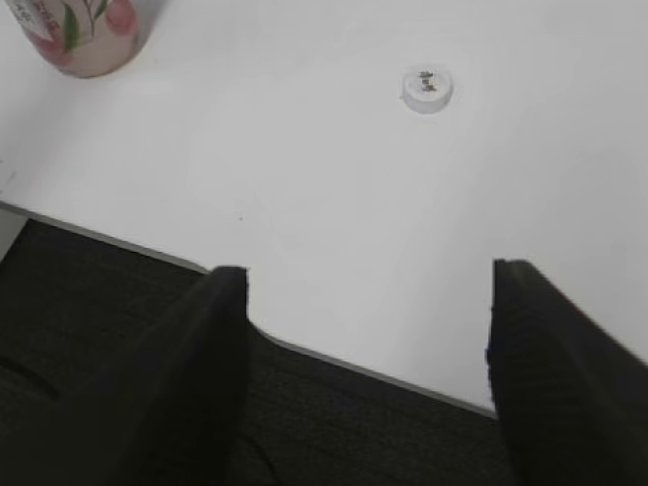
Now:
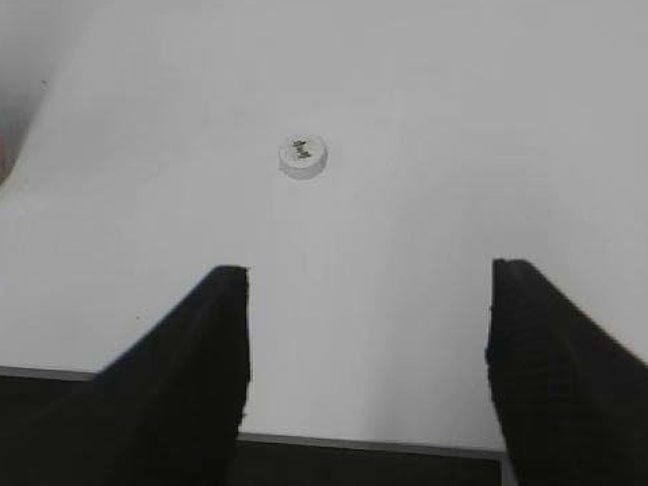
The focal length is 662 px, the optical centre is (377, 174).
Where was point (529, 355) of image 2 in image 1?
on the gripper
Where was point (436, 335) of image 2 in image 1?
hidden
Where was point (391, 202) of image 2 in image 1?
[509, 155]
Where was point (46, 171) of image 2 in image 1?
[175, 54]
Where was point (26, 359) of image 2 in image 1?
[132, 233]
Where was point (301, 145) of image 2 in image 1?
[427, 77]
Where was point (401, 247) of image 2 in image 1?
[510, 204]
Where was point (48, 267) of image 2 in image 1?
[163, 149]
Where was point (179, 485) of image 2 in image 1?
on the gripper
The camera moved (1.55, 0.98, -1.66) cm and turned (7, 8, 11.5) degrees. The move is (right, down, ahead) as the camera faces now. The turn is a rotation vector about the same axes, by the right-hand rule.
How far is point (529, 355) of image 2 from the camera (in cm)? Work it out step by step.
In image 1: it moves with the camera, so can't triangulate
Depth ≈ 9.6 cm
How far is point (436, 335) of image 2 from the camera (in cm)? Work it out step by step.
In image 1: hidden, so can't triangulate
Depth ≈ 36.0 cm
